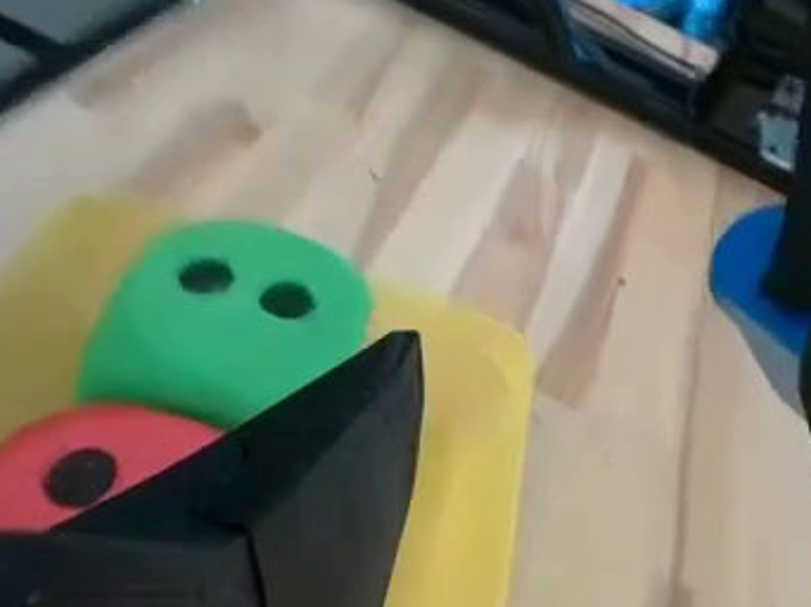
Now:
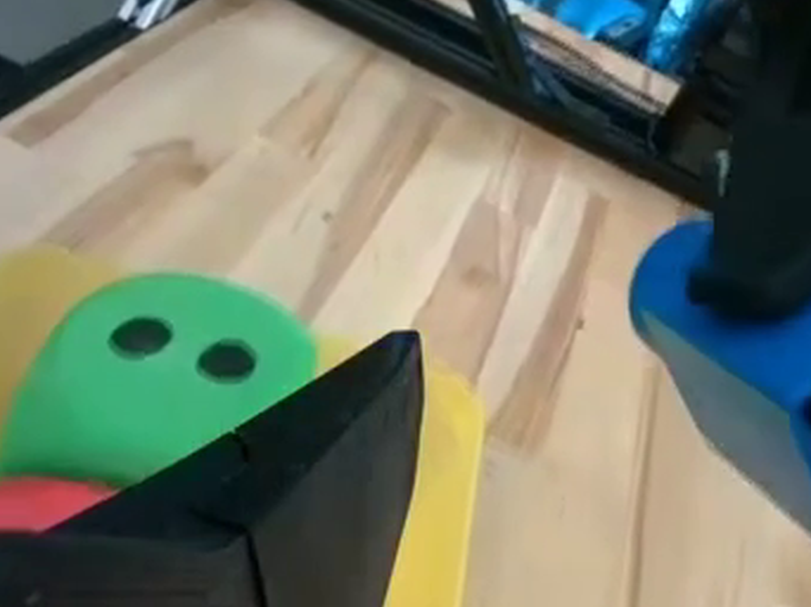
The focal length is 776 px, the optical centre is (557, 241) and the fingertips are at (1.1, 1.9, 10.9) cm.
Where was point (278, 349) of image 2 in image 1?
[336, 291]
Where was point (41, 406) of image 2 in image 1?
[116, 340]
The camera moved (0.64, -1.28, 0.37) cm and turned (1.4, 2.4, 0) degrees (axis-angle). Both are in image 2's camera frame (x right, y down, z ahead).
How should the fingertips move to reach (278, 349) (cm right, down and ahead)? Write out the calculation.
Same point in image 1: (336, 291)
Lens distortion: small
Corrected for the turn = (336, 291) rotated by (-1.4, -2.4, 0) degrees = (300, 311)
Parallax in y = 311 − 349 = -38 px
Pixels from centre = 311 − 241 = 70 px
Depth = (focal length × move down − pixels from centre × move ahead) / parallax = (776 × (-1.28) − 70 × 0.37) / (-38) = (-993.28 − 25.9) / (-38) = -1019.18 / (-38) = 26.8 cm
Right of the camera = (x − centre x) × depth / focal length = (278 − 557) × 26.8 / 776 = -9.6 cm
Down from the camera = (y − centre y) × depth / focal length = (349 − 241) × 26.8 / 776 = 3.7 cm
From the fingertips = (right, down, depth) − fingertips = (-9.6, 3.7, 26.8) − (1.1, 1.9, 10.9) = (-10.7, 1.8, 15.9) cm
Between the fingers? no
